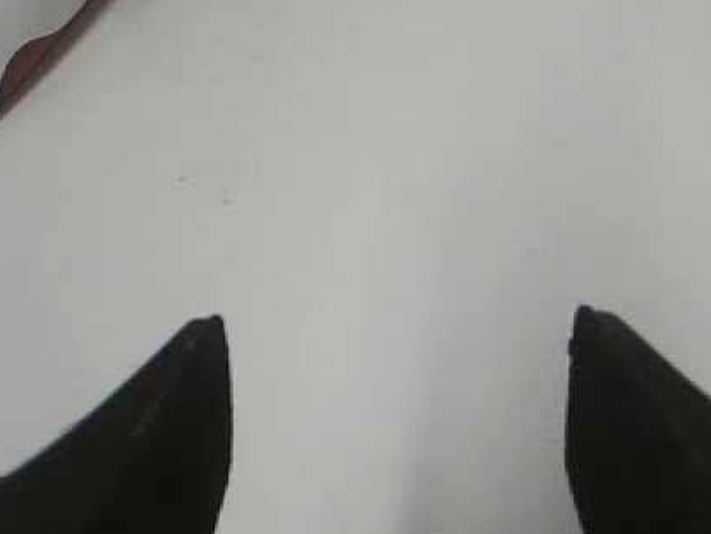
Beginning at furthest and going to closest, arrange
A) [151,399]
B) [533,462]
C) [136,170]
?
1. [136,170]
2. [533,462]
3. [151,399]

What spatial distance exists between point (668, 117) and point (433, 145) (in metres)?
0.119

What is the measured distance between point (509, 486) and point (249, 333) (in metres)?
0.126

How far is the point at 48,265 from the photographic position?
402 millimetres

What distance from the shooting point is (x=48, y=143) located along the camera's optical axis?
17.37 inches

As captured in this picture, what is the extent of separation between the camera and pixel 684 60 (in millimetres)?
429

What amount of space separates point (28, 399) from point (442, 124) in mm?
227

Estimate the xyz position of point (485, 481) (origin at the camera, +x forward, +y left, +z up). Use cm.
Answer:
(33.0, -5.0, -8.2)

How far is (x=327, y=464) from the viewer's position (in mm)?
340

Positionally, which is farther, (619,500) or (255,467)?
(255,467)

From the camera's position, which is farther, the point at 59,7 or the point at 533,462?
the point at 59,7

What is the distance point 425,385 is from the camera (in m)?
0.353

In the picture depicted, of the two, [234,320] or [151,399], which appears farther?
[234,320]

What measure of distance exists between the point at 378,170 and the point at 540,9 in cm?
14.1

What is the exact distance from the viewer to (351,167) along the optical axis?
41.5cm

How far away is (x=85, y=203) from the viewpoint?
419 mm

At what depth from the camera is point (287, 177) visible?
415 mm

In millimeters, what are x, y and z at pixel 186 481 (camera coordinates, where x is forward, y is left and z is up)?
(101, 19, -24)

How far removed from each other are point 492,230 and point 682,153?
0.104m

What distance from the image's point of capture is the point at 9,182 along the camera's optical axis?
1.411ft

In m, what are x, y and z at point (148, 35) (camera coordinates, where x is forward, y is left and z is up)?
(0.477, 0.117, 0.131)

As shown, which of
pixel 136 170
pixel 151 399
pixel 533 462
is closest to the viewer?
pixel 151 399

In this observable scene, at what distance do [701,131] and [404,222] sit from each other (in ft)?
0.509
